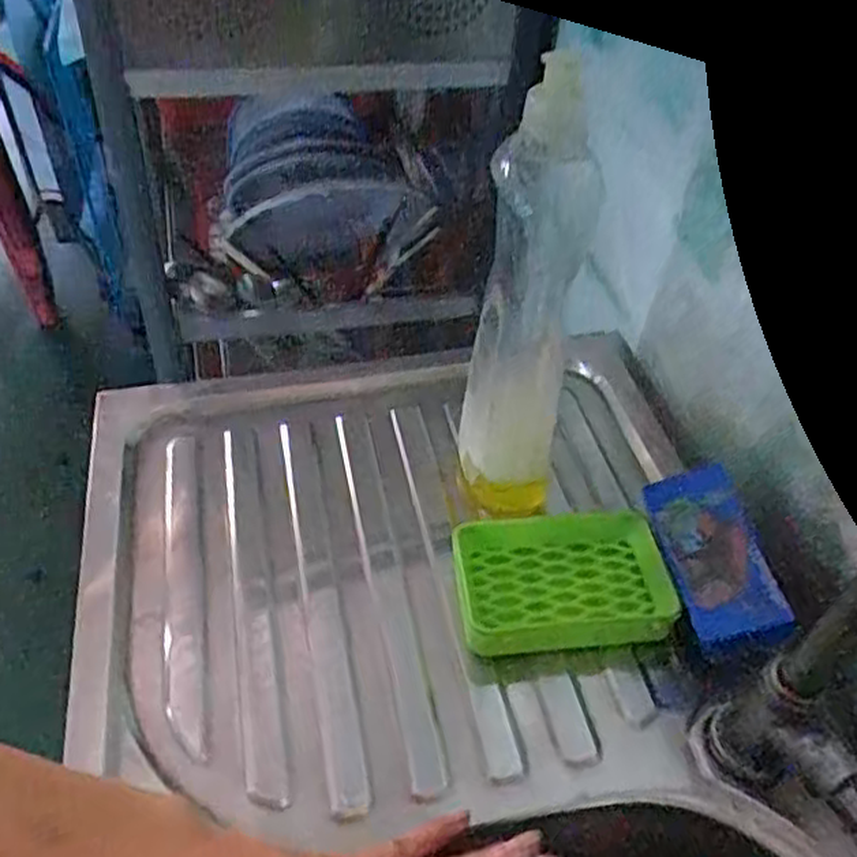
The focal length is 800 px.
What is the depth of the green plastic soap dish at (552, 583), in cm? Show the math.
Opposite edges: (457, 593), (670, 573)
Actual size ~ 12.8 cm
Size in pixels = sqrt((670 - 457)**2 + (593 - 573)**2) = 214 px
Distance from the camera = focal length * actual size / size in pixels = 800 * 12.8 / 214 = 47.9 cm
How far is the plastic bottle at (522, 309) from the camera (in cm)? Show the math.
Opposite edges: (561, 47), (501, 517)
Actual size ~ 26.5 cm
Size in pixels = sqrt((561 - 501)**2 + (517 - 47)**2) = 474 px
Distance from the camera = focal length * actual size / size in pixels = 800 * 26.5 / 474 = 44.7 cm
